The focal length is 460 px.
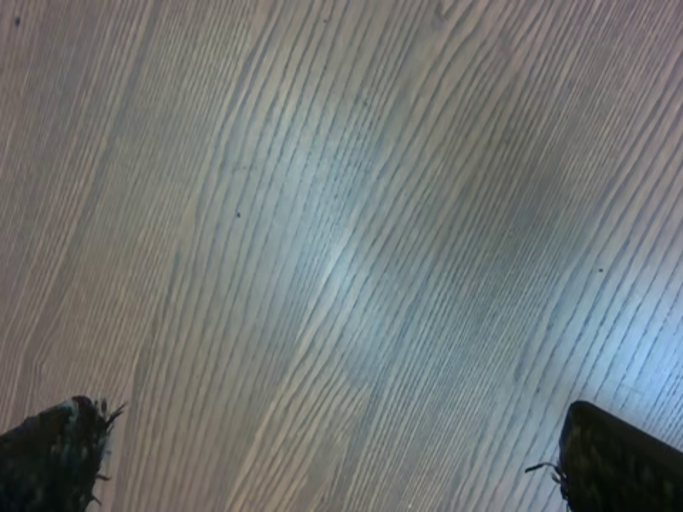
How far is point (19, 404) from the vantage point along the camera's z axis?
0.421m

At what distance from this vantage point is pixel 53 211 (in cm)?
38.9

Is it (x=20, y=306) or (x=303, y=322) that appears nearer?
(x=303, y=322)

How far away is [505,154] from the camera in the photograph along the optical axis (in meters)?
0.337

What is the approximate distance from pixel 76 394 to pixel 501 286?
379 mm

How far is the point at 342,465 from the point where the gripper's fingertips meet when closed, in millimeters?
326

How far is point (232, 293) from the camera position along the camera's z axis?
379mm

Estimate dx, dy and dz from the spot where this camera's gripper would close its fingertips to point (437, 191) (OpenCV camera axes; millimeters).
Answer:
(73, -83, 252)

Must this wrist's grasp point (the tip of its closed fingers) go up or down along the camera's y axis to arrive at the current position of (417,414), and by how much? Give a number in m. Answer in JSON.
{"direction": "down", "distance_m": 0.094}

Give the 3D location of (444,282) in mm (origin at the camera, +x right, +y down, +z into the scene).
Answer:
(79, 20, 356)

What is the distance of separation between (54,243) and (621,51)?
1.531ft

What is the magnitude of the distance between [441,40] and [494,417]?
290 mm

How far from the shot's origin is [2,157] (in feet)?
1.274

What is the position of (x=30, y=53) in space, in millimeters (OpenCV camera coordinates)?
(-255, -166, 372)

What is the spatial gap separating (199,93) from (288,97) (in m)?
0.071

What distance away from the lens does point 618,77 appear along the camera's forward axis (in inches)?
12.63

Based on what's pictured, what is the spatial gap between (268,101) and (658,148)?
285 mm

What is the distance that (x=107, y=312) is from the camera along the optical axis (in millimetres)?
396

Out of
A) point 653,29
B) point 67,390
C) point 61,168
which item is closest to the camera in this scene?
point 653,29

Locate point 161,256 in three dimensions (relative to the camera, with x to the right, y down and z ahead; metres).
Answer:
(-0.150, 0.001, 0.383)

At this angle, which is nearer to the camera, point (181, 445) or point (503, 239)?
point (503, 239)

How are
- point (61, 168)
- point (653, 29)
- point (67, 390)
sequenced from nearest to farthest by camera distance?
point (653, 29)
point (61, 168)
point (67, 390)

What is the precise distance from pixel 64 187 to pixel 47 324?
0.124 m

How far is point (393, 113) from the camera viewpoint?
0.343 m

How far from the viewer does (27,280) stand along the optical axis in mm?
402

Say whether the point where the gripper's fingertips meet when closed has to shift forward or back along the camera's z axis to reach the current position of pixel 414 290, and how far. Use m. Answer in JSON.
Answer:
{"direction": "forward", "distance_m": 0.265}
